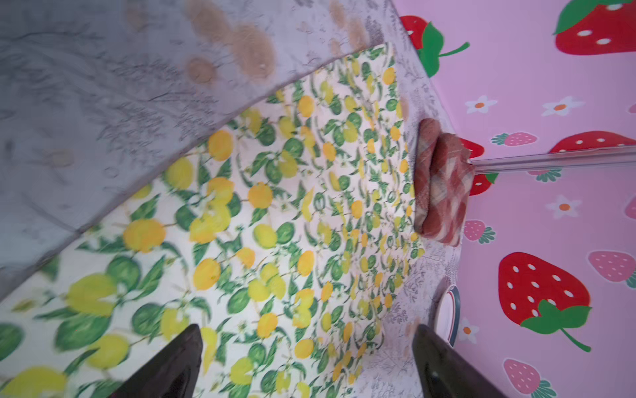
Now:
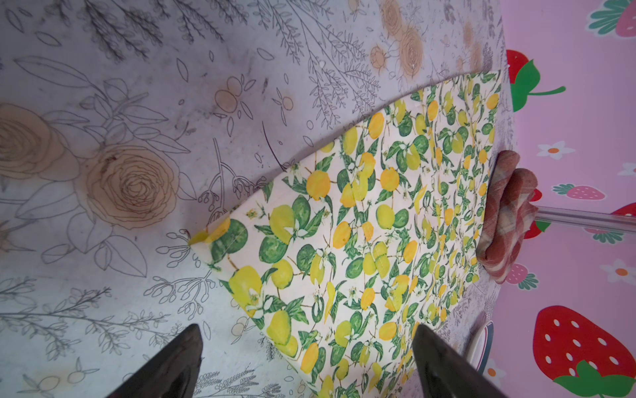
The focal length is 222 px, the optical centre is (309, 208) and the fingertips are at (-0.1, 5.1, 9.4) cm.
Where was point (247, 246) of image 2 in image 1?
[26, 344]
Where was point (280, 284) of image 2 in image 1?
[108, 362]
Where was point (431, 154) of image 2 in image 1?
[310, 154]
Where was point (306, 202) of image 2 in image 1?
[129, 260]
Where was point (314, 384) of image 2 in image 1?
out of view
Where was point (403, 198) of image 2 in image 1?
[283, 211]
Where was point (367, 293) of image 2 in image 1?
[266, 319]
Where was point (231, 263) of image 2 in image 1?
out of view
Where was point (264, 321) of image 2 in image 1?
out of view
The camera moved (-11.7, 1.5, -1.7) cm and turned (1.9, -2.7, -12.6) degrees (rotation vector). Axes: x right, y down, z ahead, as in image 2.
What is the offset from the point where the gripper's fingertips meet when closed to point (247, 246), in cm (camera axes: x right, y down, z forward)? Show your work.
Same point in image 1: (26, 344)
Lens distortion: small
Corrected for the turn = (26, 344) rotated by (-1.9, 2.7, 12.6) degrees = (26, 284)
Shift in x = 26 − 247 = -221 px
Pixels from centre = 26 − 309 = -283 px
Depth = (focal length × move right − pixels from centre × move ahead) / shift = (222 × (-11.7) − (-283) × (-1.7)) / (-221) = (-2597.4 − 481.1) / (-221) = -3078.5 / (-221) = 13.9 cm
Right of the camera ≈ -3.8 cm
Down from the camera ≈ 2.2 cm
From the fingertips = (right, down, depth) − fingertips = (-3.8, 2.2, 13.9) − (-0.1, 5.1, 9.4) = (-3.7, -2.9, 4.5) cm
Between the fingers? no
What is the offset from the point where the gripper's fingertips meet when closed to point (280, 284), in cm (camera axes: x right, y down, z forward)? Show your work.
Same point in image 1: (108, 362)
Lens distortion: small
Corrected for the turn = (108, 362) rotated by (-1.9, 2.7, 12.6) degrees = (94, 320)
Shift in x = 94 − 280 = -186 px
Pixels from centre = 94 − 309 = -215 px
Depth = (focal length × move right − pixels from centre × move ahead) / shift = (222 × (-11.7) − (-215) × (-1.7)) / (-186) = (-2597.4 − 365.5) / (-186) = -2962.9 / (-186) = 15.9 cm
Right of the camera ≈ -2.1 cm
Down from the camera ≈ 5.0 cm
From the fingertips = (right, down, depth) − fingertips = (-2.1, 5.0, 15.9) − (-0.1, 5.1, 9.4) = (-2.0, -0.1, 6.5) cm
Between the fingers? no
